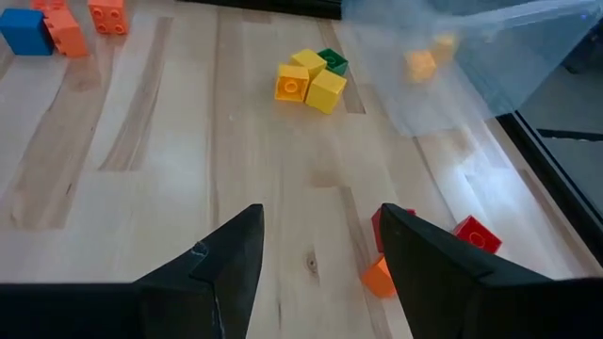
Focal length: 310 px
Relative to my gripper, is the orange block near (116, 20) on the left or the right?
Left.

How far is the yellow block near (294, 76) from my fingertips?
Roughly 0.232 meters.

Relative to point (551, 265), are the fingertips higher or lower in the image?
Higher.

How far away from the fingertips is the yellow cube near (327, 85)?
Roughly 0.233 meters.

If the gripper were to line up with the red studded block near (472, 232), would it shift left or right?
Right.

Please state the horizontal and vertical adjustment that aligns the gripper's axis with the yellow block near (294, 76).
0.017 meters to the left, then 0.033 meters up.

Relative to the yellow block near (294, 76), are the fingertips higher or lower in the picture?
Lower.

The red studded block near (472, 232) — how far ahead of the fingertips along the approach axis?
Roughly 0.120 meters.

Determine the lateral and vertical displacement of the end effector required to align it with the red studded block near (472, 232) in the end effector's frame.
0.130 meters to the right, then 0.081 meters down.

